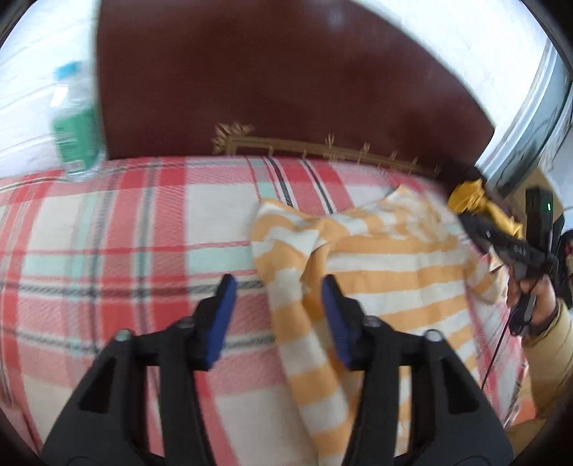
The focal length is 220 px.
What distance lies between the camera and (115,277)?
5.44 inches

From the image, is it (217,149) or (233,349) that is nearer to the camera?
(233,349)

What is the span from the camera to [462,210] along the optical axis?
13.29 inches

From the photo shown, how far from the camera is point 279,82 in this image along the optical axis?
0.22m

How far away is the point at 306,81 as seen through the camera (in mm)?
227

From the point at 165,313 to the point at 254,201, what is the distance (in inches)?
5.38

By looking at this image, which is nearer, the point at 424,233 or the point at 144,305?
the point at 144,305

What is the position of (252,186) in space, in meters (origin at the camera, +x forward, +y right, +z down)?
(0.235, -0.028, -0.044)

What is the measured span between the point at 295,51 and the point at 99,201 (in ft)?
0.89

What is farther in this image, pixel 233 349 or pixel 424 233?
pixel 424 233

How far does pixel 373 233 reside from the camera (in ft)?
0.76

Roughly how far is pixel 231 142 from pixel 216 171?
6.0cm

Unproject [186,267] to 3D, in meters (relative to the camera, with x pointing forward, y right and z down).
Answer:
(0.163, -0.073, 0.032)

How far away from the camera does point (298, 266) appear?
0.17m

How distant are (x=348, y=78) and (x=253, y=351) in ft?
1.04

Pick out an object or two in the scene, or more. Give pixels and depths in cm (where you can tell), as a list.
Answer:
- dark brown headboard (287,79): 22.1 cm
- orange-and-cream striped cloth (387,272): 20.8 cm
- green-labelled water bottle (75,126)

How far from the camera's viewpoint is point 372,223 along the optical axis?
0.754 ft

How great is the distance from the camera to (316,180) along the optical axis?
27.2cm
